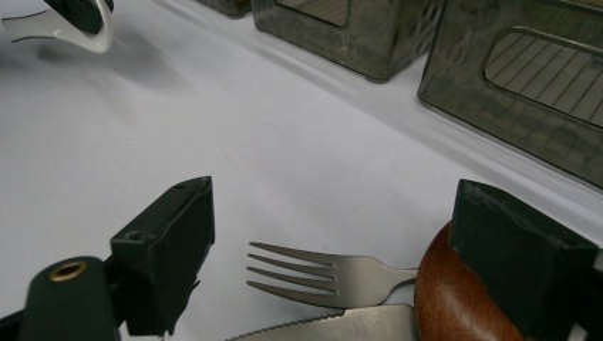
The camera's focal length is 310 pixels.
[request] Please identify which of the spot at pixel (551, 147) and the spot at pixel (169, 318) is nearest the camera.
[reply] That's the spot at pixel (169, 318).
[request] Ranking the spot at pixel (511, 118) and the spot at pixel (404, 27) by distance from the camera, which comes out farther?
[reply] The spot at pixel (404, 27), by depth.
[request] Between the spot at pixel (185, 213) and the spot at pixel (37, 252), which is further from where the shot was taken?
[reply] I think the spot at pixel (37, 252).
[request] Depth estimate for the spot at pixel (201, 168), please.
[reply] Roughly 0.183 metres from the viewpoint.
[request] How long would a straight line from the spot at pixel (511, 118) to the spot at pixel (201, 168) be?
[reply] Roughly 0.177 metres.
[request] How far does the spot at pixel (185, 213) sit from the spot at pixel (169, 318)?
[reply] 0.023 metres
